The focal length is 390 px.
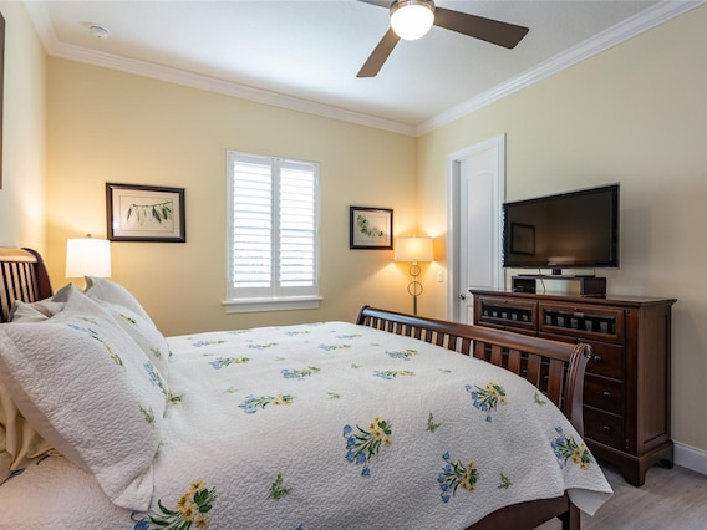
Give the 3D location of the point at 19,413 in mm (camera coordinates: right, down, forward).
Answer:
(-795, 355, 961)

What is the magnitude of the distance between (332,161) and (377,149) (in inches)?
23.5

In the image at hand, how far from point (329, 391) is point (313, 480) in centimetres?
35

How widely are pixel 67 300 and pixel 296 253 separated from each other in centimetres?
252

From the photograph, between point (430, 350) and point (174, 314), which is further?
point (174, 314)

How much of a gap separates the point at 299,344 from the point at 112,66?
2744 mm

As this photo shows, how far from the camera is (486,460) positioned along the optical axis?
129 cm

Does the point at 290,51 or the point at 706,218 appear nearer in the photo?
the point at 706,218

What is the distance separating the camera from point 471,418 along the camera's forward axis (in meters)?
1.31

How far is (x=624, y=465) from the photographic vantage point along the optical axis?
2.16 meters

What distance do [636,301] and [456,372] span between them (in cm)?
132

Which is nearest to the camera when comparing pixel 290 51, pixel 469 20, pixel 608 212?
pixel 469 20

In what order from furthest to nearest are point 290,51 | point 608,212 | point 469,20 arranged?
point 290,51 → point 608,212 → point 469,20

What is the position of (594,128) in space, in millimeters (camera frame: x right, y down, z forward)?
(1785, -1009, 2826)

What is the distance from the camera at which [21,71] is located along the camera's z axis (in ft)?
7.63

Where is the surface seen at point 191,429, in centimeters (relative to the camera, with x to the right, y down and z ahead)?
(-45, 46, 110)

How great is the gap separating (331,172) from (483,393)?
315cm

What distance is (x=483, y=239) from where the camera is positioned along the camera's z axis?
385cm

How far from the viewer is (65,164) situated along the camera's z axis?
3034mm

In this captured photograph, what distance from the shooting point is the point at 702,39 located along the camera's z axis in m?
2.24

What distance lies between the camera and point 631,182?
8.49 feet

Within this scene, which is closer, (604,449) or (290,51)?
(604,449)

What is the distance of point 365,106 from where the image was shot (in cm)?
401
